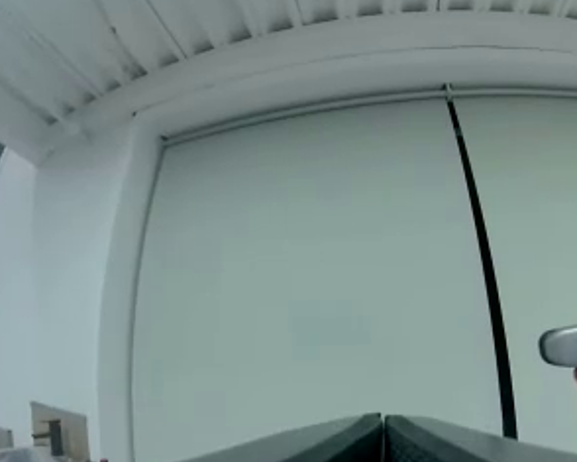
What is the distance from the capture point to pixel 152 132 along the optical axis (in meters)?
1.942

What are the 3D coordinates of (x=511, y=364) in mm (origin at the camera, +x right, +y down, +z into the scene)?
(842, 519, 852)

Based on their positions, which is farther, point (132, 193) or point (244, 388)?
point (132, 193)

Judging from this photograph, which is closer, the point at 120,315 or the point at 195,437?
the point at 195,437

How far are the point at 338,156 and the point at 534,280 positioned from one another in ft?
3.659

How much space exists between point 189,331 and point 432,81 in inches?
71.36

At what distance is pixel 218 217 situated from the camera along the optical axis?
160.3 cm

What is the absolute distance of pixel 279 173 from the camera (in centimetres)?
158.1

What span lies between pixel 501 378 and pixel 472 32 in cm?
175.8

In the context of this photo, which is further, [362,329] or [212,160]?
[212,160]

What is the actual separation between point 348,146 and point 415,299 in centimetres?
85.9

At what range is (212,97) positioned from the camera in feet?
5.670

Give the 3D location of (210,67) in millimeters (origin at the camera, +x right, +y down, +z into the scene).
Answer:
(-483, -941, 1710)

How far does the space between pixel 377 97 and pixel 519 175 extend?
0.874 m

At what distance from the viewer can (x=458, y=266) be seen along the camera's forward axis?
1099mm

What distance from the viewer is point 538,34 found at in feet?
3.739

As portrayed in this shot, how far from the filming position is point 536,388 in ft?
2.541

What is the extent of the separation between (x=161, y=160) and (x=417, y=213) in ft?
5.237

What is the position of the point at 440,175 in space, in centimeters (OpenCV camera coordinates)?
(70.7, -28.3, 128.3)

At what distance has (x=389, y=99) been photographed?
1.538m

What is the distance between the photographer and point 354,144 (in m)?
1.509
